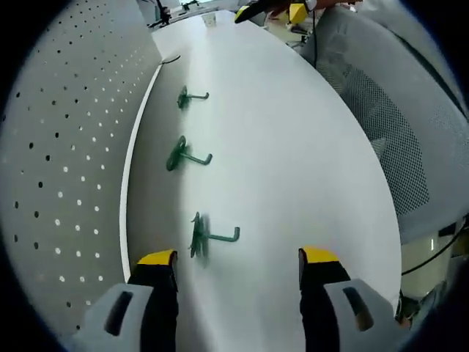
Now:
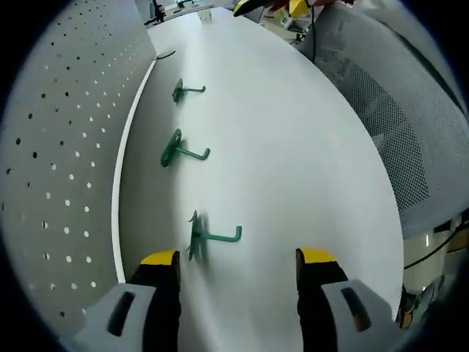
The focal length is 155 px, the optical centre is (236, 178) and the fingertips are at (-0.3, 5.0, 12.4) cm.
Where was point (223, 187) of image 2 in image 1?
[224, 190]
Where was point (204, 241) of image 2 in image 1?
[206, 240]
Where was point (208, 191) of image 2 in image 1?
[210, 194]
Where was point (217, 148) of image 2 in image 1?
[219, 153]
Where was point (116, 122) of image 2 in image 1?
[124, 128]
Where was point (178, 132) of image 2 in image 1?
[182, 138]
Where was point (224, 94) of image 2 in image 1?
[228, 100]
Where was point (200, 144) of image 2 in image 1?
[204, 149]
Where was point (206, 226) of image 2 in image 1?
[207, 226]
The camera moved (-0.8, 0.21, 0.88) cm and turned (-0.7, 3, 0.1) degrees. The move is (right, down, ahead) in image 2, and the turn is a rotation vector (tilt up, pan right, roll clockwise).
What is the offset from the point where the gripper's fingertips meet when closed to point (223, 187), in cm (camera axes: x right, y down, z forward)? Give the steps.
Same point in image 1: (224, 190)
Lens distortion: small
Without the rotation = (224, 190) rotated by (0.7, -3, -0.1) degrees = (216, 188)
Parallax in x = 216 - 223 = -7 px, too small to triangulate
Depth by eye ≈ 14.9 cm
Right of the camera = (x - centre x) × depth / focal length = (223 - 236) × 14.9 / 155 = -1.2 cm
Down from the camera = (y - centre y) × depth / focal length = (187 - 178) × 14.9 / 155 = 0.9 cm
From the fingertips = (right, down, depth) - fingertips = (-1.2, 0.9, 14.9) - (-0.3, 5.0, 12.4) = (-0.9, -4.1, 2.5) cm
If I closed now, would that point be between the fingertips? no
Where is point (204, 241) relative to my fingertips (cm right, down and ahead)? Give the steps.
Same point in image 1: (206, 240)
Lens distortion: small
Without the rotation = (206, 240) rotated by (0.7, -3, -0.1) degrees = (198, 239)
Parallax in x = 198 - 204 = -6 px, too small to triangulate
Depth by eye ≈ 13.2 cm
Right of the camera ≈ -2.9 cm
Down from the camera ≈ 5.7 cm
From the fingertips = (right, down, depth) - fingertips = (-2.9, 5.7, 13.2) - (-0.3, 5.0, 12.4) = (-2.6, 0.7, 0.8) cm
If I closed now, would that point be between the fingertips? maybe
